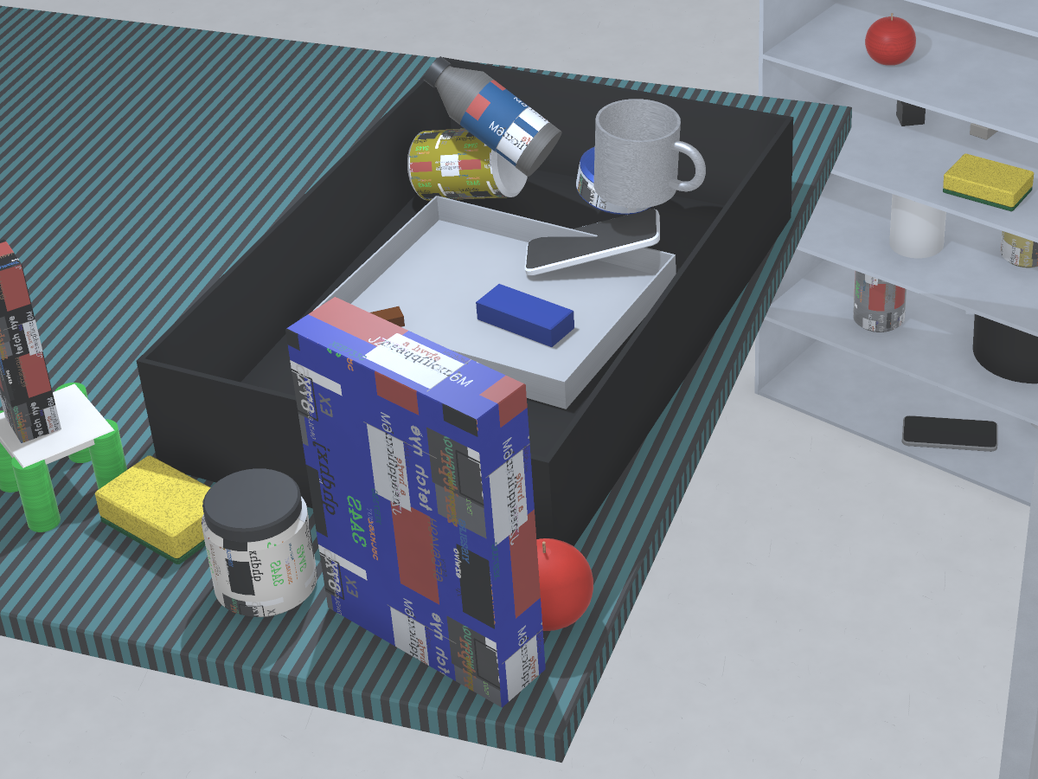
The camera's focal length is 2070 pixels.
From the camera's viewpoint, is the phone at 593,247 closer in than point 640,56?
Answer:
Yes
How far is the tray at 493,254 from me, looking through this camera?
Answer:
2.14m
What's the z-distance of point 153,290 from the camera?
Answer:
2.13m
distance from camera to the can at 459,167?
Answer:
2.15m
